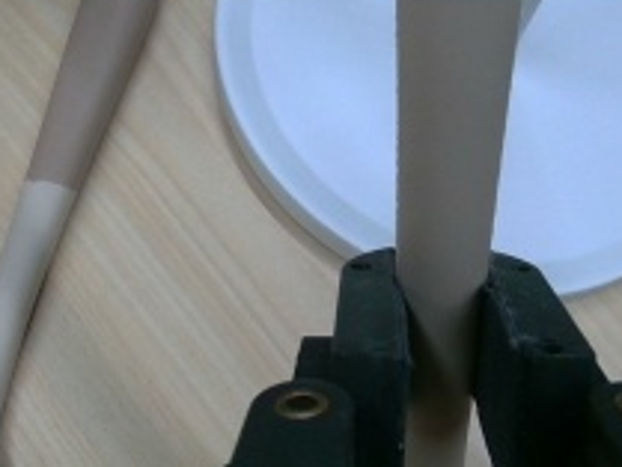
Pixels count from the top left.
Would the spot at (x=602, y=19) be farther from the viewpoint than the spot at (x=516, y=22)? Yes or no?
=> Yes
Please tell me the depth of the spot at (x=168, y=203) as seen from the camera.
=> Looks like 0.226 metres.
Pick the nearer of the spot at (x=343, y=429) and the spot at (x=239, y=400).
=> The spot at (x=343, y=429) is the nearer one.
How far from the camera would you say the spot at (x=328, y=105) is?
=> The depth is 0.236 metres.
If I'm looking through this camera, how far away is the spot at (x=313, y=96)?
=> The spot at (x=313, y=96) sits about 0.237 metres away.
